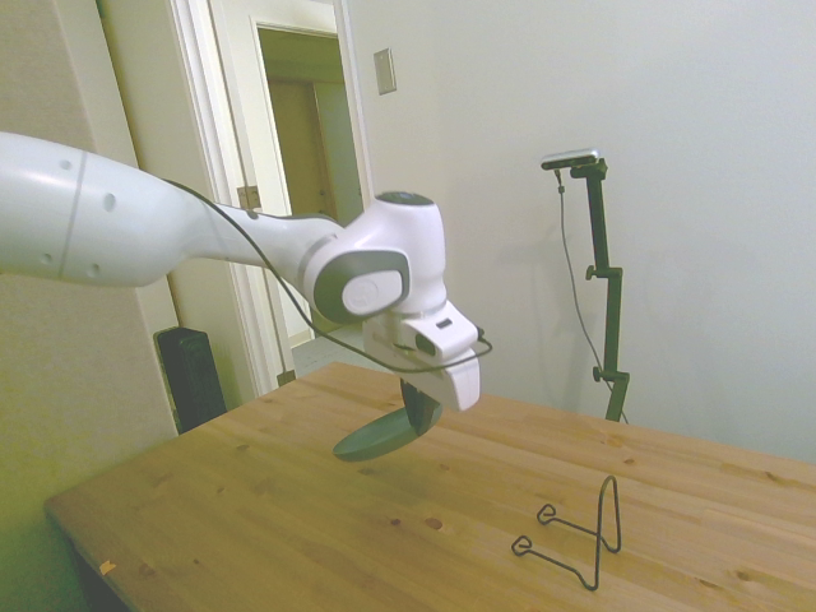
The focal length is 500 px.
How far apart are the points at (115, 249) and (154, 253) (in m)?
0.030
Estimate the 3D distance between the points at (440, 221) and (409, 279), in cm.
7.7
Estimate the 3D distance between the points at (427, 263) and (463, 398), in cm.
16.8
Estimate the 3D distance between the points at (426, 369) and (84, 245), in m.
0.388
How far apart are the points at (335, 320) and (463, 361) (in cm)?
16.0
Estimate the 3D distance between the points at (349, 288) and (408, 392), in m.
0.235
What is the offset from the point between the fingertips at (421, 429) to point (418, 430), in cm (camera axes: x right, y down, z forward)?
-0.4, -0.2, -1.5
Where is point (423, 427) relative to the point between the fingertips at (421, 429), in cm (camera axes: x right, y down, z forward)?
0.3, -0.6, -1.5
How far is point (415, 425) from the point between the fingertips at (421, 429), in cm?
1.6
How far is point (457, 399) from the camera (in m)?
0.598
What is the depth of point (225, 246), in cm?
55.2
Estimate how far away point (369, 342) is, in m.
0.719
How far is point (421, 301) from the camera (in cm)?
58.8
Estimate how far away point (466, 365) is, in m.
0.592
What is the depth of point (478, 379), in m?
0.608
